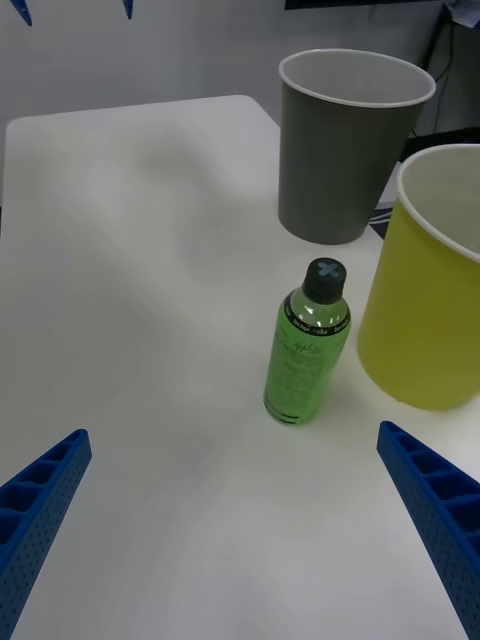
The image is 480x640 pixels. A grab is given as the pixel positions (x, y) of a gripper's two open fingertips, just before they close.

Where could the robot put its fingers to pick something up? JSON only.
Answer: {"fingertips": [[278, 292], [359, 313]]}

